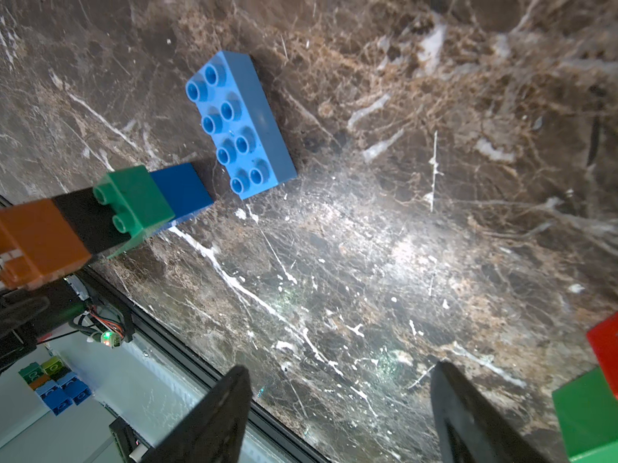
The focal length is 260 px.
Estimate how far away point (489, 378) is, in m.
0.153
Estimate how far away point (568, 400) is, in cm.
12.9
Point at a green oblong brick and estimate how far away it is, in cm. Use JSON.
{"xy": [125, 188], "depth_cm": 14.4}
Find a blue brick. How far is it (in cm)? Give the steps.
Location: (223, 89)
Edges: (210, 134), (270, 109)
Apparent size = sqrt((270 - 210)**2 + (134 - 109)**2) = 65 px
True size ~ 3.5 cm
Distance from the camera = focal length * true size / apparent size = 260 * 3.5 / 65 = 14.0 cm
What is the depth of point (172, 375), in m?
0.365
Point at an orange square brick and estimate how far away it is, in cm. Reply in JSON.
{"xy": [35, 269], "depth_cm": 12.3}
